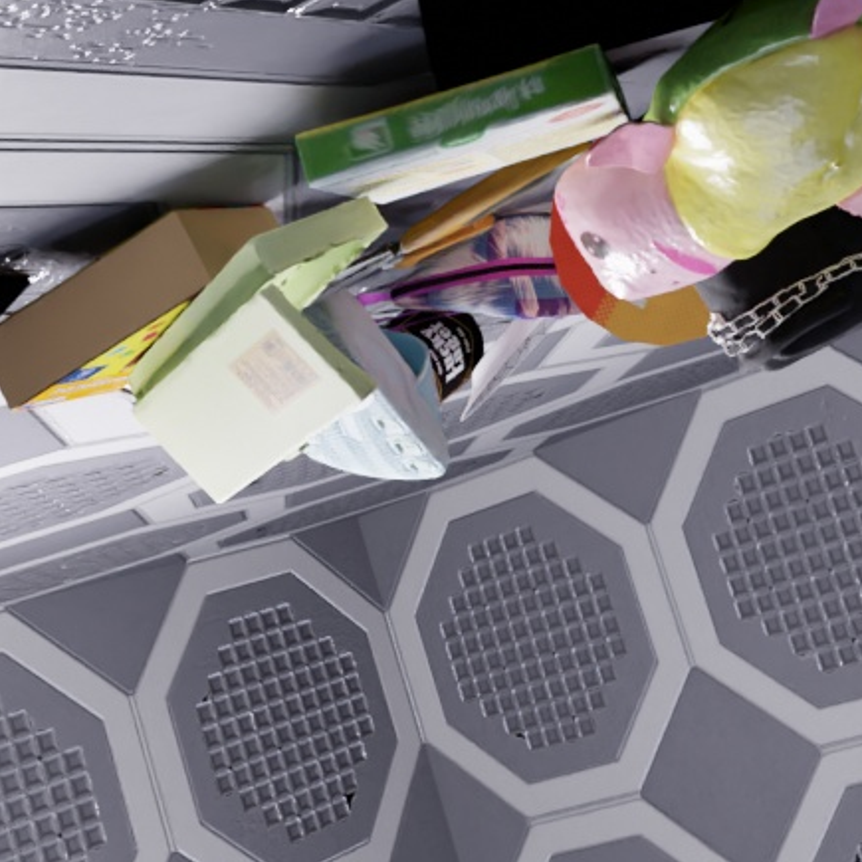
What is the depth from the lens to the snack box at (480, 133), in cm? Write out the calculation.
Edge pixels: (303, 180), (619, 84)
Actual size parallel to the image plane ≈ 14.9 cm
Size in the image = √((619 - 303)² + (180 - 84)²) = 330 px
Focal length ≈ 1820 px
Depth = focal length × actual size / size in the image = 1820 × 14.9 / 330 = 82.2 cm
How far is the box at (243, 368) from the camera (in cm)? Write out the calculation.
Edge pixels: (153, 440), (385, 221)
Actual size parallel to the image plane ≈ 15.1 cm
Size in the image = √((385 - 153)² + (440 - 221)²) = 319 px
Depth = focal length × actual size / size in the image = 1820 × 15.1 / 319 = 86.2 cm
